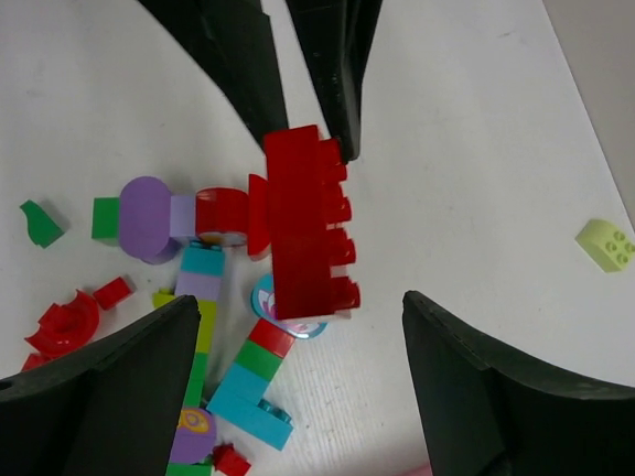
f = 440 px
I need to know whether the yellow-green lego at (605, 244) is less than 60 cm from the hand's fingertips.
yes

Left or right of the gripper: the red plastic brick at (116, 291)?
Left, that's it.

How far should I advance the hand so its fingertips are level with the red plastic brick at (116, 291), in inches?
Approx. 4.3 in.

